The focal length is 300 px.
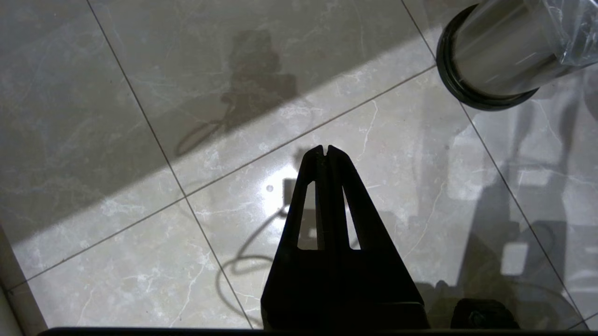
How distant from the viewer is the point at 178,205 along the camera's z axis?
2.080ft

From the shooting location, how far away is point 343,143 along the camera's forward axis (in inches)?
24.12

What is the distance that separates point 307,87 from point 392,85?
18.0cm

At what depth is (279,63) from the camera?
0.653 metres

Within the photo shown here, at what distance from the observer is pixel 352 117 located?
0.644 meters

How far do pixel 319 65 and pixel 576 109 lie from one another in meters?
0.550

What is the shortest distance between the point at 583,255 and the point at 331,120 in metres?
0.588

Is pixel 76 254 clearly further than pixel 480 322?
Yes

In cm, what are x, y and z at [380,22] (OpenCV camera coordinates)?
(17.5, -32.7, 65.8)

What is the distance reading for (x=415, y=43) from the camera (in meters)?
0.654

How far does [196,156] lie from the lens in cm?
64.0

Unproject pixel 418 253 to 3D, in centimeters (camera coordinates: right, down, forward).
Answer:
(24.6, 16.5, 62.6)

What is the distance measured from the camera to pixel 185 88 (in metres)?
0.650

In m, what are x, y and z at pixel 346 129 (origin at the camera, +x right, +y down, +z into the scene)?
(0.099, -0.092, 0.643)

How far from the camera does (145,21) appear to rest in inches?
26.00

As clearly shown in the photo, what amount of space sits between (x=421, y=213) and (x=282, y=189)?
0.292 m

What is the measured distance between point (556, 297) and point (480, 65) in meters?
0.493

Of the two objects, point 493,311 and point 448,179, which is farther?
point 448,179

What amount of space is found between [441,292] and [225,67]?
0.652 metres

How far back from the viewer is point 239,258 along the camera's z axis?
2.055 feet

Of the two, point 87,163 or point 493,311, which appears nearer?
point 493,311
